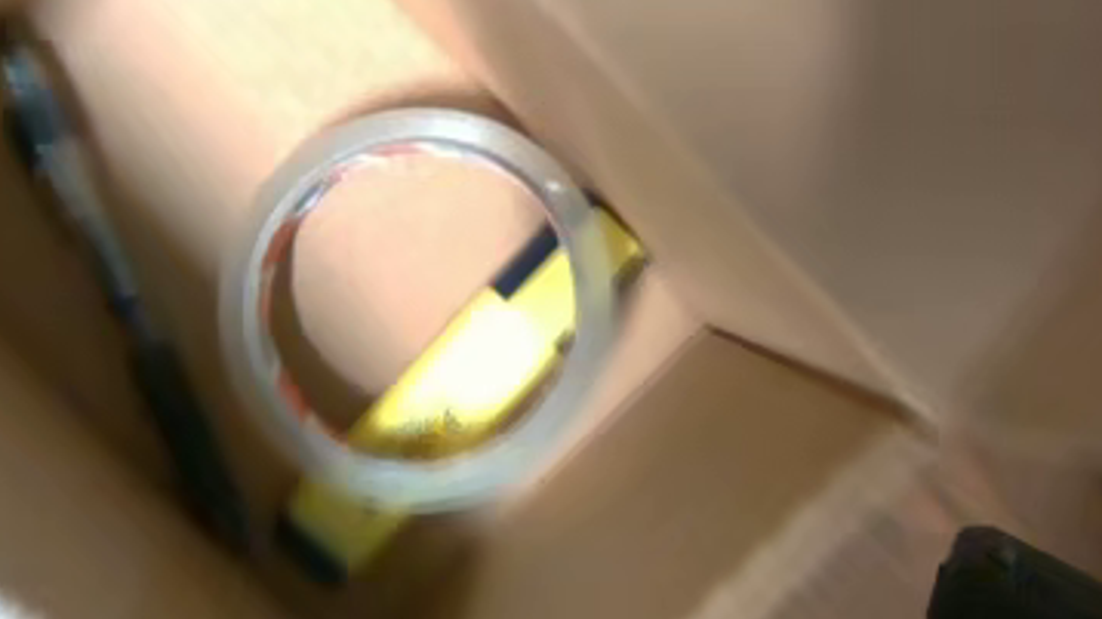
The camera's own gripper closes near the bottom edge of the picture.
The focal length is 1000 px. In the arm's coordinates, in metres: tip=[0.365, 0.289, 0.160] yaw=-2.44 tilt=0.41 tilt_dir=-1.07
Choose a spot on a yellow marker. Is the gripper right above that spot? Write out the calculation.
Yellow marker: pixel (478, 374)
Going straight down, the gripper lands at: (385, 365)
Offset right in the image: about 0.022 m
Offset up in the image: about 0.000 m
Image right, in the arm's axes = (cos(yaw), sin(yaw)) = (cos(-2.44), sin(-2.44)) = (-0.764, -0.645)
Image up, in the arm's axes = (-sin(yaw), cos(yaw)) = (0.645, -0.764)
Move = offset right * image right + offset up * image up = 0.022 * (-0.764, -0.645) + 0.000 * (0.645, -0.764) = (-0.017, -0.014) m
New position = tip + move = (0.365, 0.289) + (-0.017, -0.014) = (0.348, 0.275) m
Length of the move = sqrt((-0.017)^2 + (-0.014)^2) = 0.022 m
Lined up (within 0.02 m)? 0.022 >= 0.02, so no
